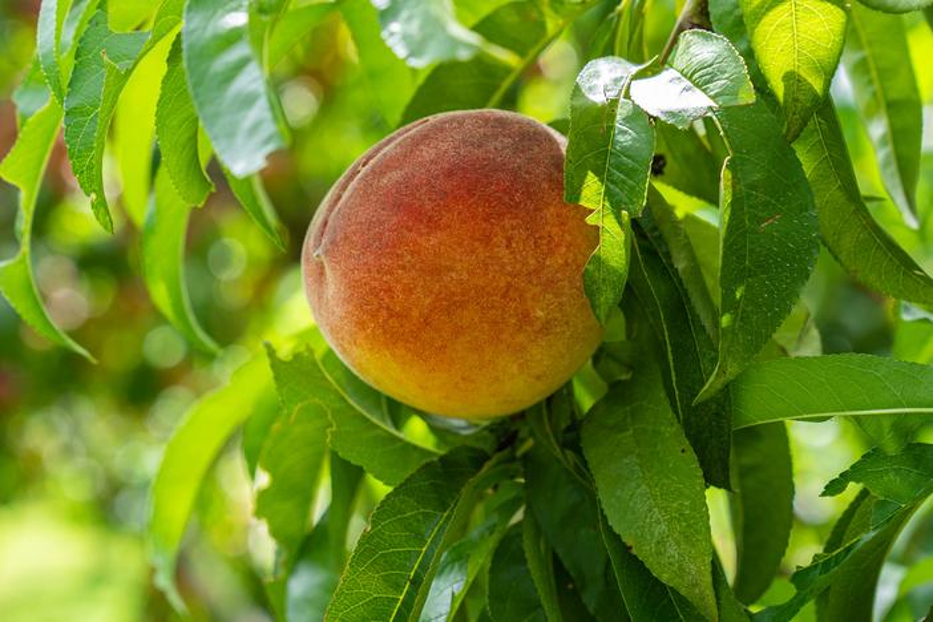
In reality, the peach seen at (456, 265) is 0.072 m wide.
The z-distance from the camera to the green leaf seen at (760, 237) is 0.383 m.
distance from the green leaf seen at (760, 237) to the peach seen at (456, 265) is roughly 0.076 m
